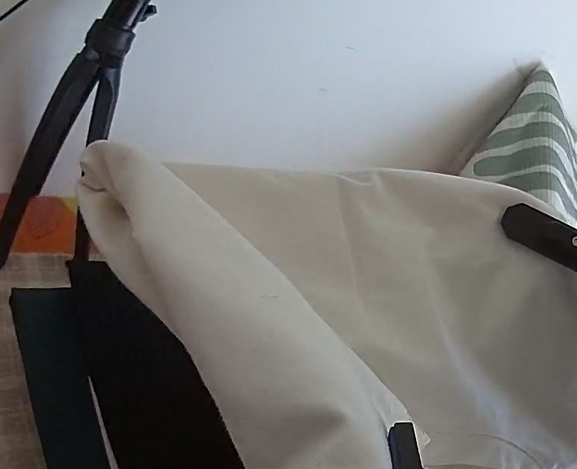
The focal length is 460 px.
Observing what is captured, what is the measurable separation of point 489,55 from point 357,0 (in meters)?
0.248

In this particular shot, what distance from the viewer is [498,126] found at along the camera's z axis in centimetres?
61.8

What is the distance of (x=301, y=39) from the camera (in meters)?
0.403

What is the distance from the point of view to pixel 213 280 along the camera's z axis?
4.30 inches

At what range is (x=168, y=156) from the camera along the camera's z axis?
425mm

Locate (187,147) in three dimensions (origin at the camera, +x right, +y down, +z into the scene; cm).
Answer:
(-9.8, -8.4, 43.0)

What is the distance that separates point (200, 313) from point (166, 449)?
0.105 metres

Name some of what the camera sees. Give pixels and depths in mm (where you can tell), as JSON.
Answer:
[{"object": "small white garment", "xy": [347, 300]}, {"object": "black mat", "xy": [153, 389], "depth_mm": 193}]

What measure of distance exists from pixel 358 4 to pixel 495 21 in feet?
0.699

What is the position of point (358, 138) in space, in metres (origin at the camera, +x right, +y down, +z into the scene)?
(0.082, -0.119, 0.550)

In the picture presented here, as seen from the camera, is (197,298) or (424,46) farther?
(424,46)

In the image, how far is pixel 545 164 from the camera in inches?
23.26

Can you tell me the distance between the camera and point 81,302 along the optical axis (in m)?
0.225

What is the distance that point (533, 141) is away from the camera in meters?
0.595

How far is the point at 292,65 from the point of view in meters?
0.421

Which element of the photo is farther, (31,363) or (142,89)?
(142,89)

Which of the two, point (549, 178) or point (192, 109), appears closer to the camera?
point (192, 109)

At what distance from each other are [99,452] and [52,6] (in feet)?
0.927
